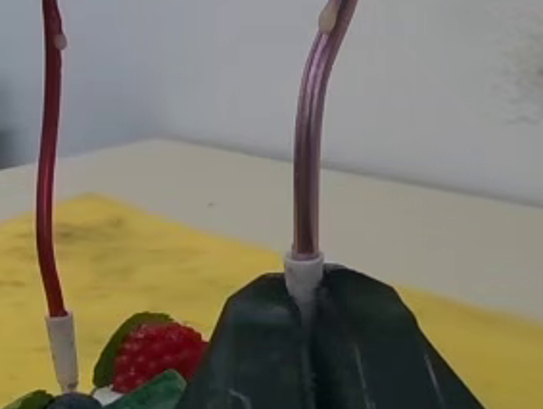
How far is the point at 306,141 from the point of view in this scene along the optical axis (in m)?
0.093

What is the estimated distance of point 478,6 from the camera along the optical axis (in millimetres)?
636

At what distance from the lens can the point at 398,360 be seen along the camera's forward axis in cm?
7.4

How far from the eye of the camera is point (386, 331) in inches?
3.11

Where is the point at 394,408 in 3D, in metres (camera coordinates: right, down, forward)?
(0.011, 0.018, 0.067)

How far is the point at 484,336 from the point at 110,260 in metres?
0.219

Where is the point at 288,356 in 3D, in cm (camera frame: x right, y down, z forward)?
(0.1, 1.5, 7.2)

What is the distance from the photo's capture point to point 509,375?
31.8cm

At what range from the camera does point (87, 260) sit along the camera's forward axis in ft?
1.465

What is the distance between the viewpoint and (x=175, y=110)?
880mm

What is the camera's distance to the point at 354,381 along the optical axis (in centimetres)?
7.1

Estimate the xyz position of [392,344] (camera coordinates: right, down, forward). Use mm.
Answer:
(12, 14, 76)

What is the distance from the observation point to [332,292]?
0.087 m
